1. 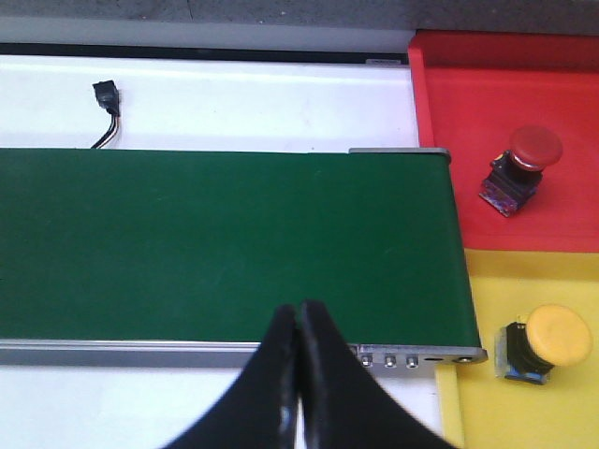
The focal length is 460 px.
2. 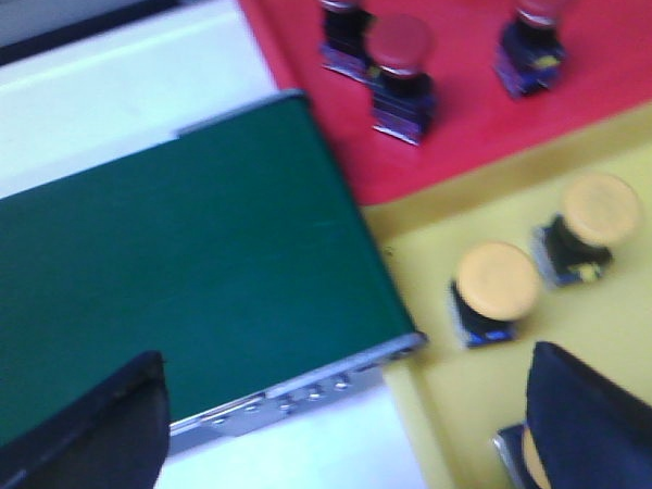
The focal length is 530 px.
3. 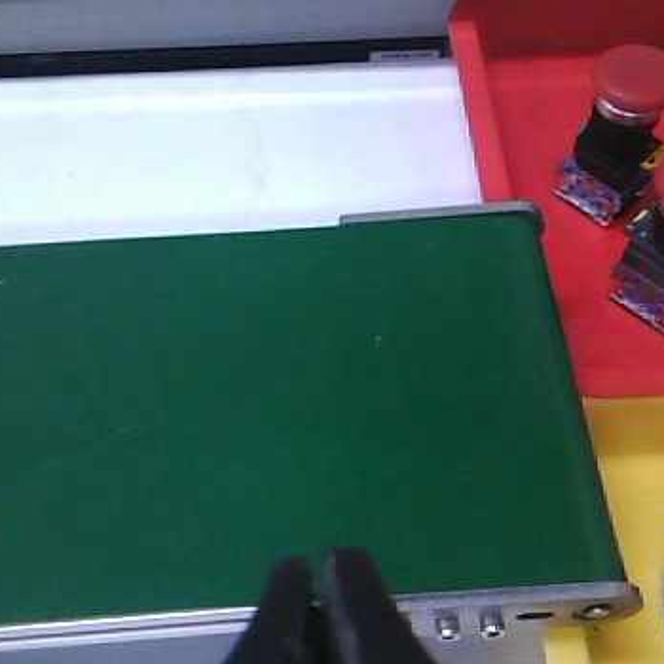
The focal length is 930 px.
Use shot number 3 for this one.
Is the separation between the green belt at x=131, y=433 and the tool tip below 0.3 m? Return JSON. {"answer": true}
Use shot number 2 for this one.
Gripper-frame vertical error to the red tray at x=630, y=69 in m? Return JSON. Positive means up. {"up_m": 0.051}
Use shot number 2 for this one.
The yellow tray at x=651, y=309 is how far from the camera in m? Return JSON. {"answer_m": 0.316}
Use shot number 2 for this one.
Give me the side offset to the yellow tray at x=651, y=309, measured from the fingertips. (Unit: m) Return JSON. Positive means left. {"left_m": -0.175}
